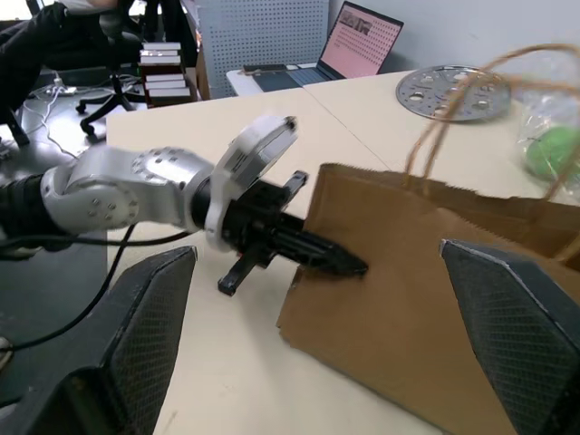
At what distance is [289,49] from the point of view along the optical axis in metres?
1.16

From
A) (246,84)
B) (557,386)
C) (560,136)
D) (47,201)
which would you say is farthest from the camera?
(246,84)

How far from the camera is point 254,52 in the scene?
1.14 meters

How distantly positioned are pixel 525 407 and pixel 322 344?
0.775 ft

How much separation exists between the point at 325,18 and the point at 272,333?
1.11 m

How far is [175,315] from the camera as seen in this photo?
3.35 inches

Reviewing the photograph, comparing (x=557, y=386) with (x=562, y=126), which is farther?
(x=562, y=126)

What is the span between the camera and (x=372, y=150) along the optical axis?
0.56 metres

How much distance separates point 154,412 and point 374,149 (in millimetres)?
536

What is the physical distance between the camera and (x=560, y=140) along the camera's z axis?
47.9 centimetres

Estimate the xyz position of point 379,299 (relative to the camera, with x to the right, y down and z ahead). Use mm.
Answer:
(71, 61, 270)

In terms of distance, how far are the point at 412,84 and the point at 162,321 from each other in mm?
757

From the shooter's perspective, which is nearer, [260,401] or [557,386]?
[557,386]

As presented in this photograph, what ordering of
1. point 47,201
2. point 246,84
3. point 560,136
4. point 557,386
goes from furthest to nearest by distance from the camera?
point 246,84
point 560,136
point 47,201
point 557,386

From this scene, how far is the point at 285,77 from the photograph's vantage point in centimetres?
106.4

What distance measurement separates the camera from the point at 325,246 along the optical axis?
263 millimetres

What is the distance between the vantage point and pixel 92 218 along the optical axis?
0.28 meters

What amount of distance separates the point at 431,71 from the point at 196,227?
66.6 centimetres

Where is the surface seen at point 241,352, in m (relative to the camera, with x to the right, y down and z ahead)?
(-0.038, 0.116, 0.310)

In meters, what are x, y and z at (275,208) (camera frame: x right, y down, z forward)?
(-0.007, -0.007, 0.257)

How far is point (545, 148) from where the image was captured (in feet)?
1.60
